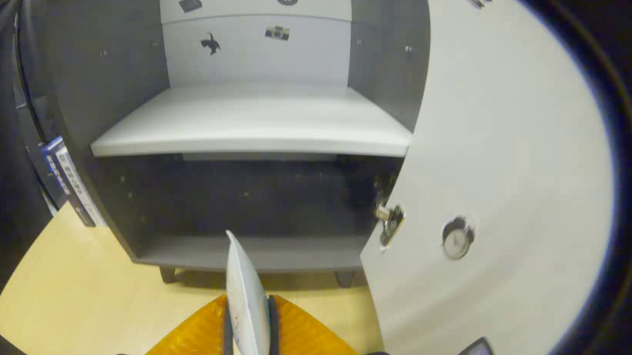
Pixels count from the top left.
The light wooden tabletop seen at (85, 301) is how far from the spot at pixel (349, 147) in cm? Leave out the unit.
54

dark grey cabinet visible?
Yes

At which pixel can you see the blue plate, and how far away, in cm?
Not in the image

Give the depth of the white shelf seen at (255, 125) relative to the camera. Give it in cm. Leave out the unit.
25

Give the pixel coordinates of a round fitting.
(456, 238)

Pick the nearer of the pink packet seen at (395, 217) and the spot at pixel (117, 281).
Not found

